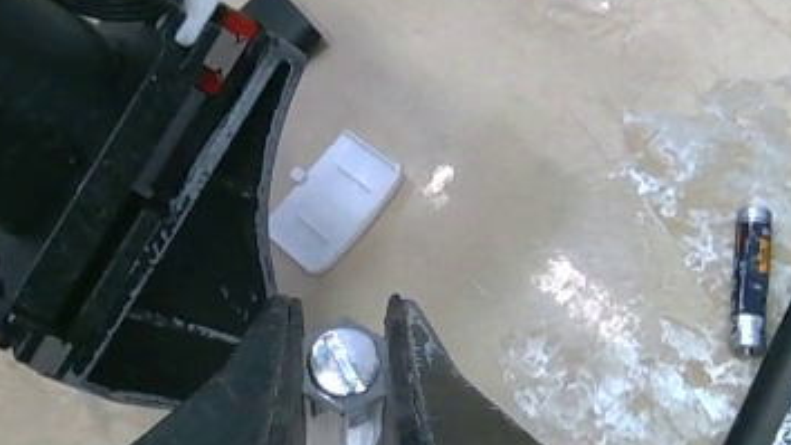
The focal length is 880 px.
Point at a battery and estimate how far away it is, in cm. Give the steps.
Pixel: (751, 222)
Opposite edges: (747, 354), (755, 207)
Apparent span = √((755 − 747)² + (354 − 207)²) = 147 px
True span ≈ 4.3 cm
Distance from the camera = focal length × true span / apparent span = 880 × 4.3 / 147 = 25.7 cm
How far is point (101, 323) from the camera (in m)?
0.205
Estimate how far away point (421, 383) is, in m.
0.103
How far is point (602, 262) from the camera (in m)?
0.274
